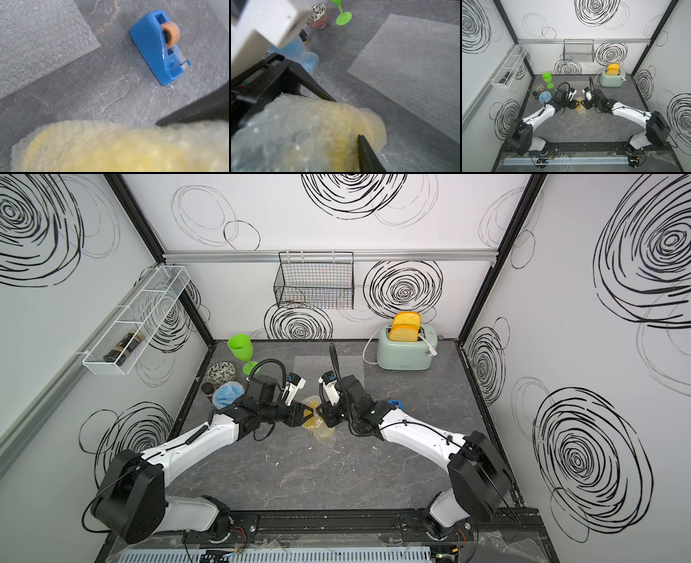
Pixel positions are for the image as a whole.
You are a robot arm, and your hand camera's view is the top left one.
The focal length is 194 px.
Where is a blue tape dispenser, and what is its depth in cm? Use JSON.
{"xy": [160, 47], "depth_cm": 32.2}
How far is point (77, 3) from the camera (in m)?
0.315
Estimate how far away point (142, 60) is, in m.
0.347
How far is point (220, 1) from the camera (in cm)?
57.4
